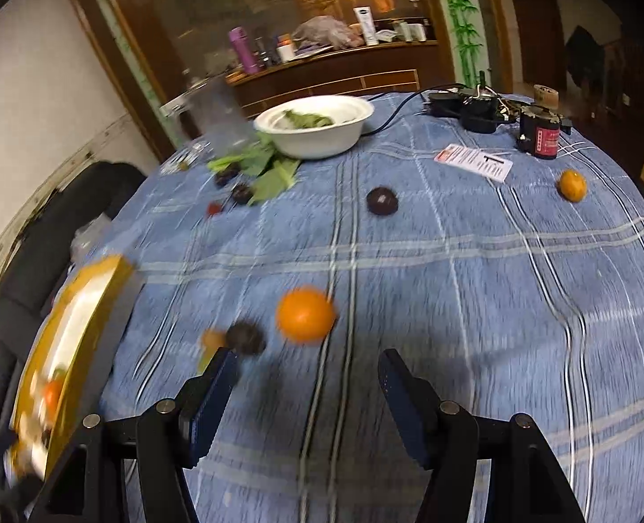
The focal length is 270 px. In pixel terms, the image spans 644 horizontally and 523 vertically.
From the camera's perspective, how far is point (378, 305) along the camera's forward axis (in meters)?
0.173

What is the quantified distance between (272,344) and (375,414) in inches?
3.22

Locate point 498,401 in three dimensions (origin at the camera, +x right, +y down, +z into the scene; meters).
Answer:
(0.096, 0.072, 0.109)

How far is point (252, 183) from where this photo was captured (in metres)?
0.334

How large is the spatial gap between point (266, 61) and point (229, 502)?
1.268 metres

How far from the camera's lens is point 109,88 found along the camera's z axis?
3.340ft

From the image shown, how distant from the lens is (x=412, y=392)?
0.079 meters

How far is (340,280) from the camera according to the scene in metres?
0.195

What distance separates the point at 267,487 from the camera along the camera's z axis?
0.354 feet

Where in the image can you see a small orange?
(572, 186)

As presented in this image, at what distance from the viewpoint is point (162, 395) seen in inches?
6.38

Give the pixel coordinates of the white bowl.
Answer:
(314, 123)

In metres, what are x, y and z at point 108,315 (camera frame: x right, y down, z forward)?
(-0.205, 0.048, 0.199)

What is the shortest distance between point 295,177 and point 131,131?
164.2 centimetres

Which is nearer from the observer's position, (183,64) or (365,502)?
(365,502)

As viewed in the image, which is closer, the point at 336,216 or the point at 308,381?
the point at 308,381

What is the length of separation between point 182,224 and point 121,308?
5.60 inches

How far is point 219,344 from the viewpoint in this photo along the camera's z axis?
165 mm

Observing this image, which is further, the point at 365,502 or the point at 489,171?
the point at 489,171

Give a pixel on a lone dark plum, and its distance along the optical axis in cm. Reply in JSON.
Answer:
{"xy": [381, 201], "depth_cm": 22.3}
